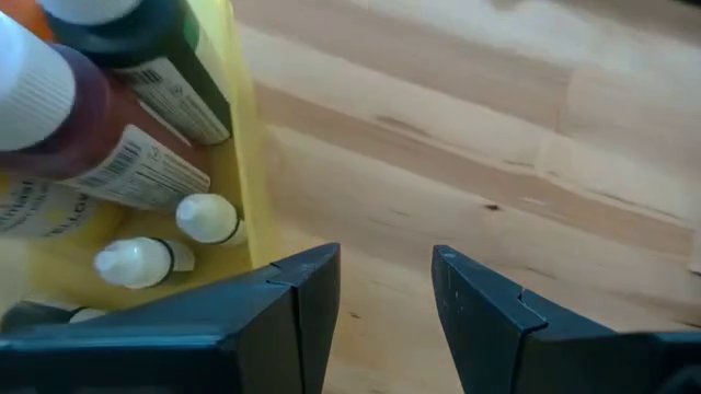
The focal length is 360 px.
> After mirroring the image horizontally, which of the two has the smaller x coordinate, the white-capped bottle @ [210, 222] or the white cap @ [37, 81]?
Options: the white cap | the white-capped bottle
the white-capped bottle
> Listing them right to left as the camera sees them, which should I name first, the white-capped bottle @ [210, 222] or the white cap @ [37, 81]?
Options: the white-capped bottle | the white cap
the white-capped bottle
